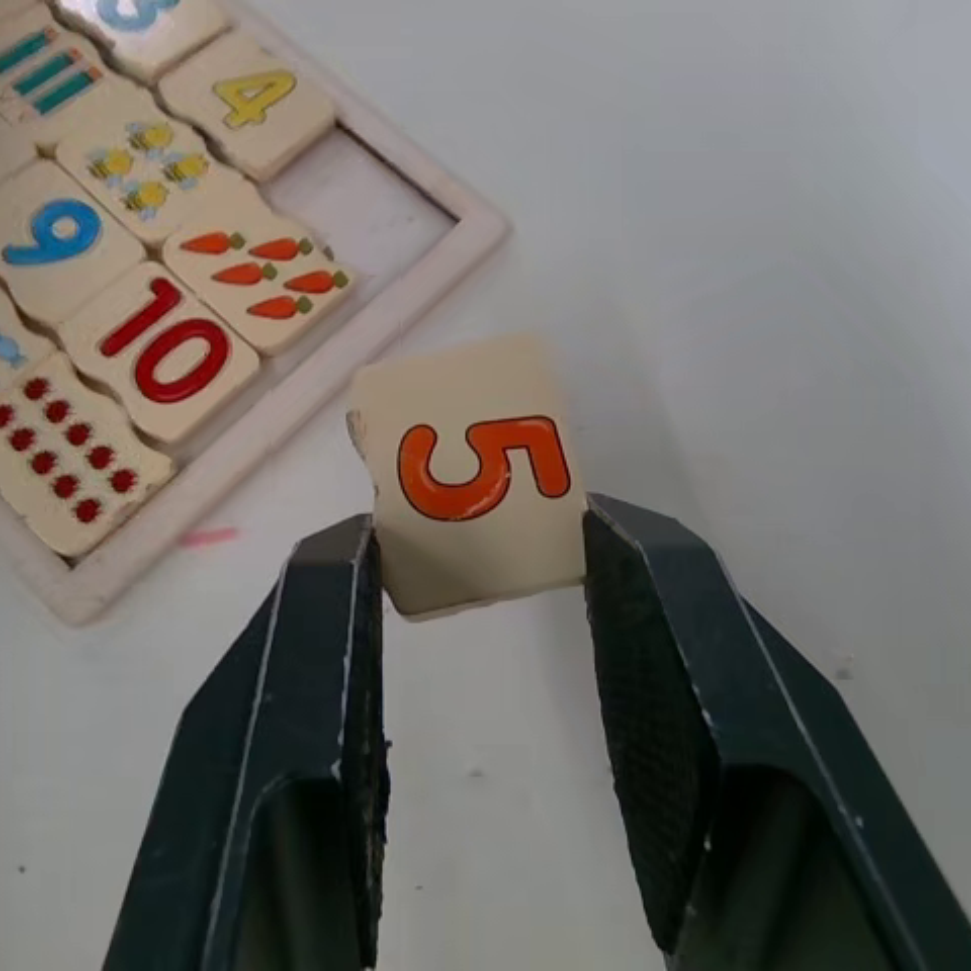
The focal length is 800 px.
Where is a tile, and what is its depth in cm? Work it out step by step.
Pixel: (51, 444)
Edge pixels: (11, 505), (114, 405)
Apparent size = √((114 - 11)² + (505 - 405)²) = 144 px
Real size ≈ 2.7 cm
Depth = focal length × real size / apparent size = 800 × 2.7 / 144 = 15.0 cm
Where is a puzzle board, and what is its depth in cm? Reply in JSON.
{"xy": [375, 231], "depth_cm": 17.7}
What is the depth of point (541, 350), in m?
0.10
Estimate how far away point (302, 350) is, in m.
0.17
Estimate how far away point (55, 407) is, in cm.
15.6
